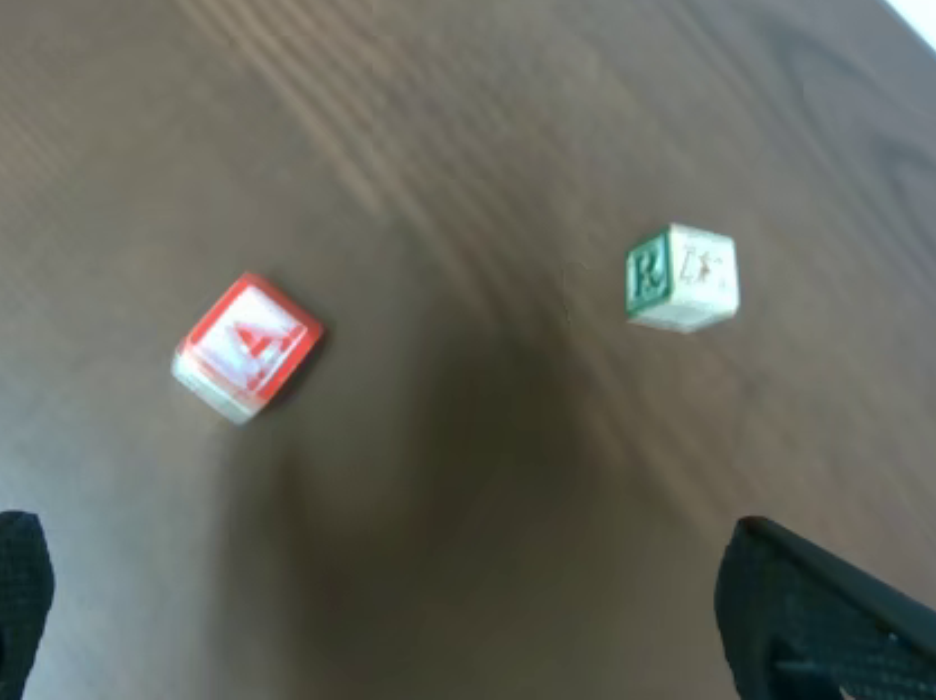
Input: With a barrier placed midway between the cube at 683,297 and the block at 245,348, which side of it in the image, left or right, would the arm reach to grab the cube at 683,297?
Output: right
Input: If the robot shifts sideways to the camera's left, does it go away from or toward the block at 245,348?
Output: toward
